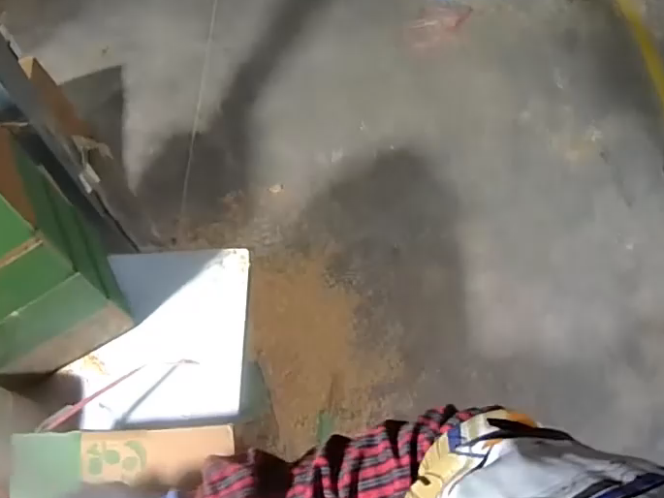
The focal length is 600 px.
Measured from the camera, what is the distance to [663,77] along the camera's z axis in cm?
190.9

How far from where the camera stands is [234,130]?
193.4cm

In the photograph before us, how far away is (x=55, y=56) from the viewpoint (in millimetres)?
2123

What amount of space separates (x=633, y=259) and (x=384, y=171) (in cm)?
80.5

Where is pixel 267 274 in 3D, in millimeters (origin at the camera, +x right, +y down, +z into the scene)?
(-184, 73, 1697)

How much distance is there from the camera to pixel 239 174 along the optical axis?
73.44 inches

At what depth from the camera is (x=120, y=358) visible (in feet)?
2.607

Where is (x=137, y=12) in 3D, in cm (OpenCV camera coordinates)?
(-79.2, -99.7, 225.1)

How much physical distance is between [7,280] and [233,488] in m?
0.395

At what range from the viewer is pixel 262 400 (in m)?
1.027

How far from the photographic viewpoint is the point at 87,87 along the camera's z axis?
6.859ft

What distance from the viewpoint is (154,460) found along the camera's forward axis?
1.927ft

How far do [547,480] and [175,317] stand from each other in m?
0.651

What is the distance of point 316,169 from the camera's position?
1806 millimetres

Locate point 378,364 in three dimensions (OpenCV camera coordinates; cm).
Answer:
(12.6, 30.1, 154.6)
